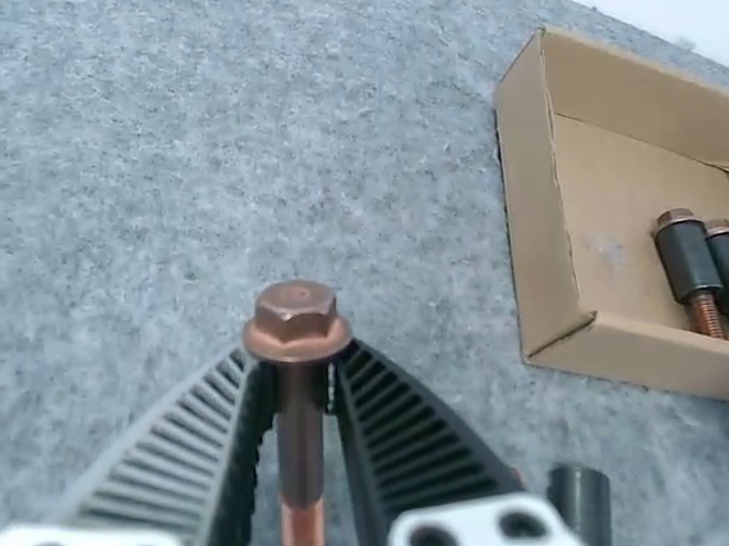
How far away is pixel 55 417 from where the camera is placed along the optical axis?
15.0cm

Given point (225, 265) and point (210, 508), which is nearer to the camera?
point (210, 508)

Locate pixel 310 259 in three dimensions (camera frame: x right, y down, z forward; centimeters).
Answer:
(-1.8, -0.5, 19.6)

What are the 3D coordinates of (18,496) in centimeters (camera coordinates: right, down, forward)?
(-8.5, 5.5, 13.9)

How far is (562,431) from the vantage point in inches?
7.35

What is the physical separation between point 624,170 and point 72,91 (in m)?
0.250

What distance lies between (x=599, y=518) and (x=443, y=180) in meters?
0.130

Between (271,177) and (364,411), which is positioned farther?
(271,177)

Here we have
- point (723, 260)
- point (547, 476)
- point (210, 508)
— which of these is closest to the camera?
point (210, 508)

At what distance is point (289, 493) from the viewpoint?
0.409 feet

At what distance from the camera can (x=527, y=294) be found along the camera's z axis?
0.215m

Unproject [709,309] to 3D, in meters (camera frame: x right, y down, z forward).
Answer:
(0.140, 0.015, 0.239)

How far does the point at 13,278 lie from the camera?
6.51 inches

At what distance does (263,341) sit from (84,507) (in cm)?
4.1

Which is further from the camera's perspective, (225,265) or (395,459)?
(225,265)

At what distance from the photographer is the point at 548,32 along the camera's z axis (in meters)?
0.264

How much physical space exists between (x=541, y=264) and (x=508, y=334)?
0.099 ft

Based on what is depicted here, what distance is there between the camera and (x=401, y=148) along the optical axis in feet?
0.765

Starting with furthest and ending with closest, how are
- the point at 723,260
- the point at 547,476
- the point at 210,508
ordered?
the point at 723,260, the point at 547,476, the point at 210,508

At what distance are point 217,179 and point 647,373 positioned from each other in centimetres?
16.5

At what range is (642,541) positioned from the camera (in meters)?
0.175

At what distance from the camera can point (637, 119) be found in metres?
0.300
